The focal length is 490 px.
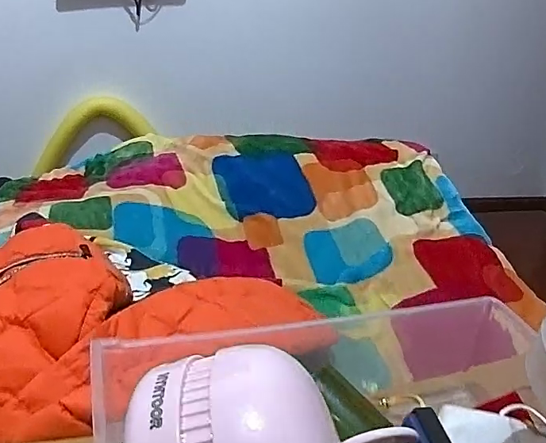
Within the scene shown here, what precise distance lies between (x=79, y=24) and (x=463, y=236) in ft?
4.287

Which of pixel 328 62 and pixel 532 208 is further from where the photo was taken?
pixel 532 208

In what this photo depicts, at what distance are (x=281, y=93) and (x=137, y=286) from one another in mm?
1345

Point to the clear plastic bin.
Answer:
(257, 338)

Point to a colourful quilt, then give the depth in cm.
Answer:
(289, 211), 79.7 cm

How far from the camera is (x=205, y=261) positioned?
72.0 centimetres

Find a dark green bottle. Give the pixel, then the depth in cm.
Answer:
(356, 418), 23.9 cm

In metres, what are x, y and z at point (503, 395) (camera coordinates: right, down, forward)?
(0.150, 0.109, 0.275)

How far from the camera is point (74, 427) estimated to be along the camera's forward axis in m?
0.268

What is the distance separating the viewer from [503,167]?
2.184 metres

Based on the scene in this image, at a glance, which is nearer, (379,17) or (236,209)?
(236,209)

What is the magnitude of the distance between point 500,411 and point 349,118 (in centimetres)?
167.0

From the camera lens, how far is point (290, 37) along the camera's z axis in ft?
5.319

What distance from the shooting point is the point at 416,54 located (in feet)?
5.831

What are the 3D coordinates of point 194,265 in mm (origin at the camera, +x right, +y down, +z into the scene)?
(-114, 63, 705)

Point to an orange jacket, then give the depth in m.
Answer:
(11, 354), 0.320 m

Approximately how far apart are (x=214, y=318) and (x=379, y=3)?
63.07 inches

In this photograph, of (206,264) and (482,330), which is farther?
(206,264)

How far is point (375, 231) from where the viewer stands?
2.461 ft

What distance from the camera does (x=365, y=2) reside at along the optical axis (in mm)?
1631

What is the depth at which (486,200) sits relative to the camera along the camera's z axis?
2.236 meters
